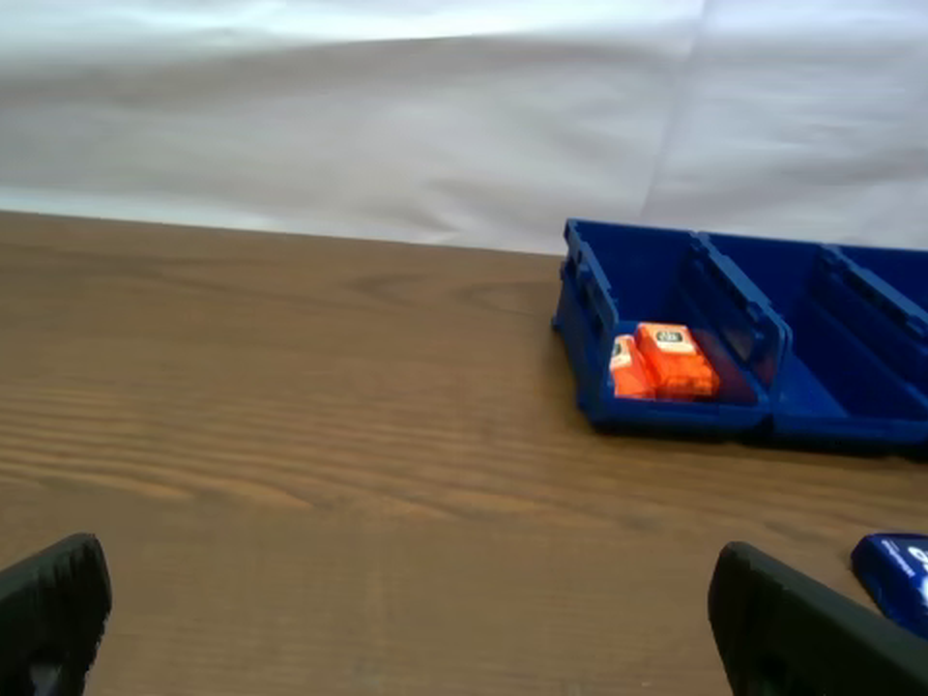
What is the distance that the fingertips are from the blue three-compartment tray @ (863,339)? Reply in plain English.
The blue three-compartment tray @ (863,339) is located 449 millimeters from the end effector's fingertips.
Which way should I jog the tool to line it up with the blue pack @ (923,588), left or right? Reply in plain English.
With respect to the fingers, the blue pack @ (923,588) is located on the right.
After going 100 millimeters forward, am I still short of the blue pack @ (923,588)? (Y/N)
Y
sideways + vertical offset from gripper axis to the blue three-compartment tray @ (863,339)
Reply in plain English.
To line the gripper up with the blue three-compartment tray @ (863,339) in its own frame, it should move 292 millimeters to the right and 106 millimeters down.
